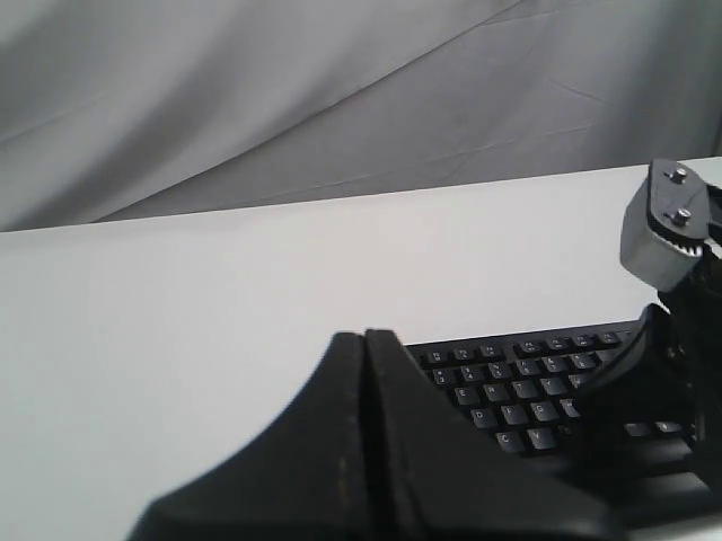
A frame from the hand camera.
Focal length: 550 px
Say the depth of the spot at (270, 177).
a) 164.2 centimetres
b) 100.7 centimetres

b

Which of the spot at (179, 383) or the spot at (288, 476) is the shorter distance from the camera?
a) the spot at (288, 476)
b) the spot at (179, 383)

a

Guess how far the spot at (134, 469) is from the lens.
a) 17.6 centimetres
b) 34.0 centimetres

b

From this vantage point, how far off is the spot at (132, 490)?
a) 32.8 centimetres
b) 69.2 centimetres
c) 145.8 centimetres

a

